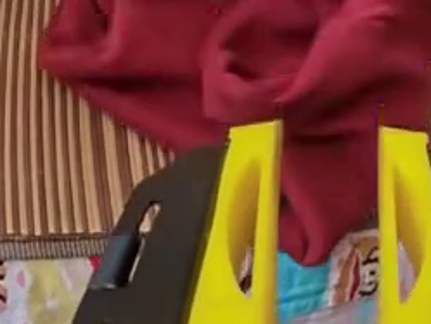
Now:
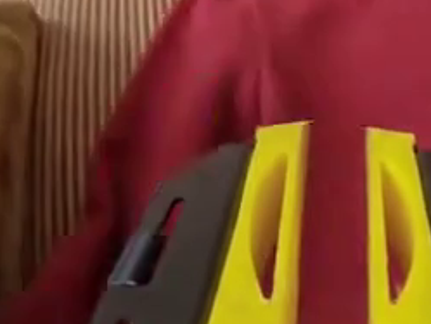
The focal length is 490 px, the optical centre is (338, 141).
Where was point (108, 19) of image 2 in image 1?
out of view
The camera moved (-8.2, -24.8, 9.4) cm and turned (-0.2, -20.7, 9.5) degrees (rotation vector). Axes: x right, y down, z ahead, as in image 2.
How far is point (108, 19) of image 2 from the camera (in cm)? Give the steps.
In image 1: out of view, so can't triangulate
Depth ≈ 37.0 cm
